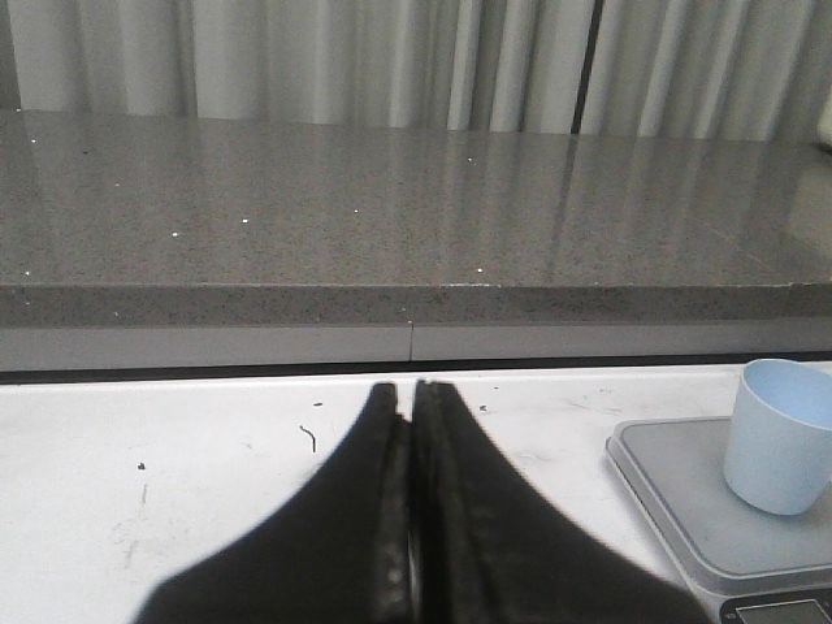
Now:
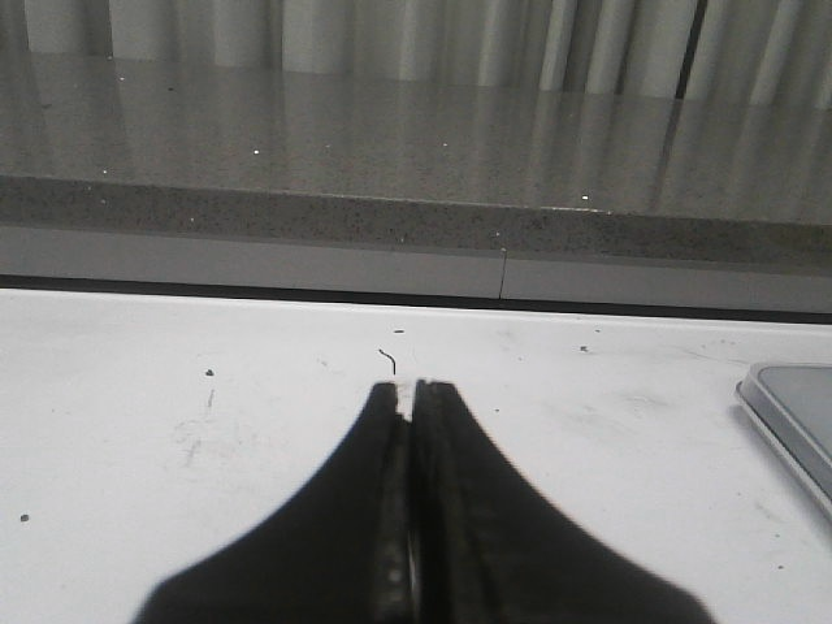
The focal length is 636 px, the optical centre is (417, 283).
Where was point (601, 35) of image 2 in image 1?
[501, 79]
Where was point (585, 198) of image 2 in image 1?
[480, 271]
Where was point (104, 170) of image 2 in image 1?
[27, 271]
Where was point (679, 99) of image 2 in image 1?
[574, 135]
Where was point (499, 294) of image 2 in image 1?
[409, 356]
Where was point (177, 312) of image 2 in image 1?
[106, 401]
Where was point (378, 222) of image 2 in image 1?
[294, 306]
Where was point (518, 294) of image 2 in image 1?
[425, 357]
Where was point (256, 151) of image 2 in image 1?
[175, 233]
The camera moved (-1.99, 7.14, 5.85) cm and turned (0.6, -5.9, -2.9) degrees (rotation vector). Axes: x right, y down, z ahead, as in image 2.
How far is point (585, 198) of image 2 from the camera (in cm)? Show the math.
Match in image 1: (480, 271)
Lens distortion: small
With the camera's turn undone = (480, 271) rotated by (-0.6, 5.9, 2.9) degrees = (547, 282)
Parallax in y = 282 - 198 = 84 px
Pixels from centre = 282 - 283 = -1 px
Depth = (focal length · move down - pixels from centre · move ahead) / parallax = (636 · 7.14 - (-1) · 5.85) / 84 = (4541.04 - (-5.85)) / 84 = 4546.89 / 84 = 54.1 cm
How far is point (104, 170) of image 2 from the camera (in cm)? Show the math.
Match in image 1: (27, 271)
Lens distortion: small
With the camera's turn undone = (27, 271) rotated by (-0.6, 5.9, 2.9) degrees = (113, 261)
Parallax in y = 261 - 170 = 91 px
Pixels from centre = 261 - 283 = -22 px
Depth = (focal length · move down - pixels from centre · move ahead) / parallax = (636 · 7.14 - (-22) · 5.85) / 91 = (4541.04 - (-128.7)) / 91 = 4669.74 / 91 = 51.3 cm
